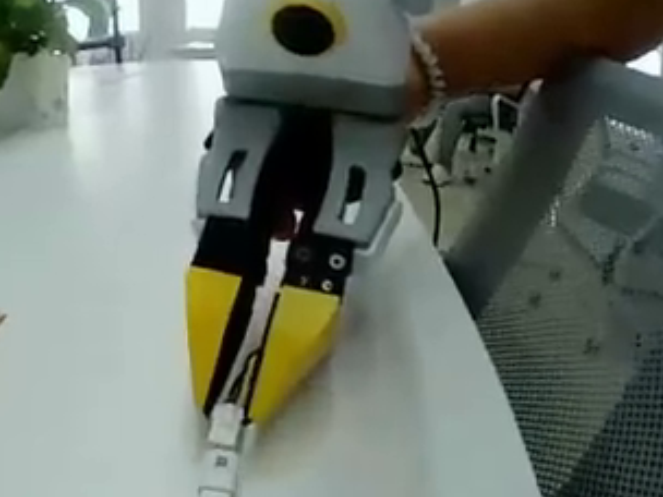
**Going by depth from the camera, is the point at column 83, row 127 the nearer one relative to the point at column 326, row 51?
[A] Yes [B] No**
[B]

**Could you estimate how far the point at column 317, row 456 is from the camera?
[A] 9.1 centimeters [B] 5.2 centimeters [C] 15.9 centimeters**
[C]

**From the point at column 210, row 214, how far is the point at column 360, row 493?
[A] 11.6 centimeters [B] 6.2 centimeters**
[A]

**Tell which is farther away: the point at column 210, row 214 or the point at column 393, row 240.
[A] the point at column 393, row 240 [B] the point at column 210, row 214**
[A]

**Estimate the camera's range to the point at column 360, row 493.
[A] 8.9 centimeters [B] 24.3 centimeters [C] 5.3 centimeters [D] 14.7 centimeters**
[D]

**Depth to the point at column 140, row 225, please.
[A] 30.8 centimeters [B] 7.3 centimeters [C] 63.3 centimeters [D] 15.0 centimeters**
[A]

